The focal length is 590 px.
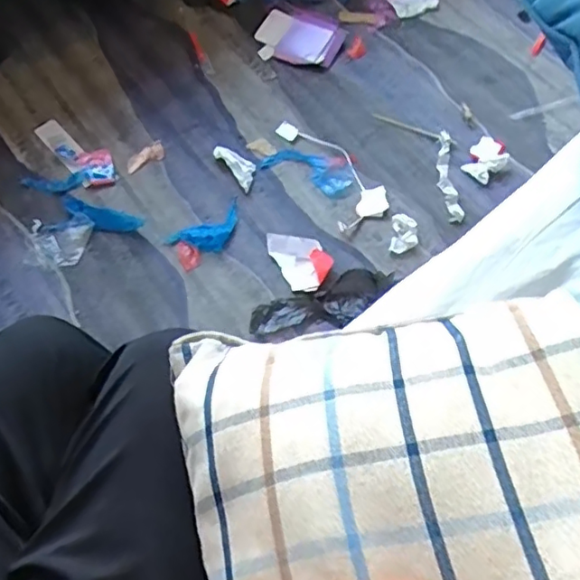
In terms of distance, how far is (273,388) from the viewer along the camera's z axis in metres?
0.364

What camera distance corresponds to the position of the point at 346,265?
104.0cm

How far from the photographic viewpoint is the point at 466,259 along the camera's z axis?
51.6 cm

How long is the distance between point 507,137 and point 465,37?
24.3cm

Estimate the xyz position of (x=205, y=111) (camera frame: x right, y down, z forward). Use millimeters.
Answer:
(-164, -347, 1150)

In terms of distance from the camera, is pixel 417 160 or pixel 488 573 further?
pixel 417 160

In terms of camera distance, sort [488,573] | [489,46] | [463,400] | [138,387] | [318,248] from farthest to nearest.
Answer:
[489,46]
[318,248]
[138,387]
[463,400]
[488,573]

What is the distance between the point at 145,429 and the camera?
0.415 m

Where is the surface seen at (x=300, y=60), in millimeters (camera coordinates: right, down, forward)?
(21, -455, 1173)

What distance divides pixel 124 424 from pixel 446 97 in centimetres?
96.7

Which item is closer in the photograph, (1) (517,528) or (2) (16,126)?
(1) (517,528)

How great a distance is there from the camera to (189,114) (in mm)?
1140

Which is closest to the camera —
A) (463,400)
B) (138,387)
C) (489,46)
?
(463,400)

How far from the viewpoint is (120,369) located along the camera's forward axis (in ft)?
1.538

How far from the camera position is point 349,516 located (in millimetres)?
306

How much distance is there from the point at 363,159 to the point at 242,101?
0.269 m

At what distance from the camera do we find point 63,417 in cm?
52.0

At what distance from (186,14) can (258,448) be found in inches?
42.16

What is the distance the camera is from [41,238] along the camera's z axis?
3.353 feet

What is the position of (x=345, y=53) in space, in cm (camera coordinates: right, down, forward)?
(11.2, -47.8, 119.3)

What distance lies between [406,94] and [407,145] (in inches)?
4.59

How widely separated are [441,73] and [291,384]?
0.999 m
